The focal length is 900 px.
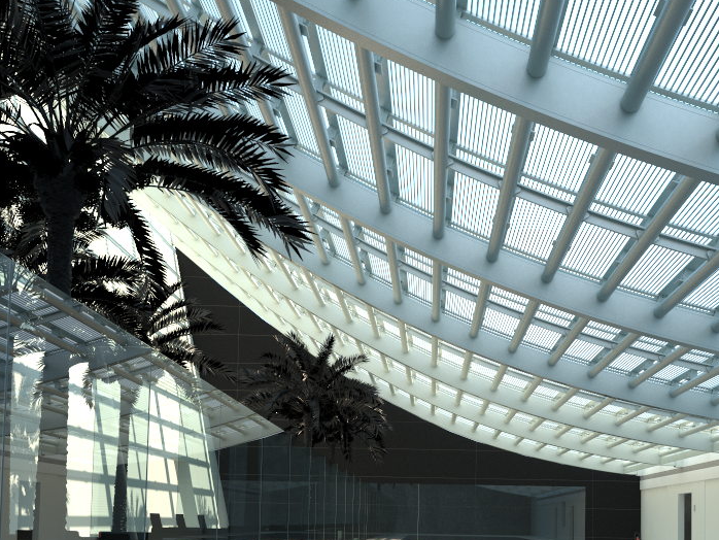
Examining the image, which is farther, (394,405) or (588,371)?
(394,405)

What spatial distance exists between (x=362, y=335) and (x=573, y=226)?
15.5 m

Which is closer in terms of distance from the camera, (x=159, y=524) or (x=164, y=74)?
(x=159, y=524)

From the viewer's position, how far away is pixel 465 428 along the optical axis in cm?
3819

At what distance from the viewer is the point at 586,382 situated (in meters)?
20.3

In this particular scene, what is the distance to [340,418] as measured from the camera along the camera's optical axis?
1139 inches

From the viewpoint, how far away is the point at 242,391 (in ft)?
131

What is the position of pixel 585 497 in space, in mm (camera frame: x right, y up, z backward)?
(9792, -9644, -37465)

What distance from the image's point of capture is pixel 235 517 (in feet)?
39.3

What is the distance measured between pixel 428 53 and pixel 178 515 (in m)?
5.27

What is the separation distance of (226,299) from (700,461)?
71.2 ft

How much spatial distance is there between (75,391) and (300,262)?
14787 millimetres

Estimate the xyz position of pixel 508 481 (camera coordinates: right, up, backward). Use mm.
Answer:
(6437, -9026, -37912)

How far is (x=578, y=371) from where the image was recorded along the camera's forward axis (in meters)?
20.4

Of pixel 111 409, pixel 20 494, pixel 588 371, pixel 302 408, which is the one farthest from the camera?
pixel 302 408

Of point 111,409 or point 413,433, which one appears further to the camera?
point 413,433

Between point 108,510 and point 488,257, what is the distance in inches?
347

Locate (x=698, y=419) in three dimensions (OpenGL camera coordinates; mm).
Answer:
(8935, -3819, -22916)

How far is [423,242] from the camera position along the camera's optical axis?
1511cm

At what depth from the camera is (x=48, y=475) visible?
20.5 feet

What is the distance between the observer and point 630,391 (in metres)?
20.2

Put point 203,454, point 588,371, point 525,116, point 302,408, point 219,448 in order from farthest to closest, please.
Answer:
point 302,408
point 588,371
point 219,448
point 203,454
point 525,116

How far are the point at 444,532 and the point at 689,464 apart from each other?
10876mm
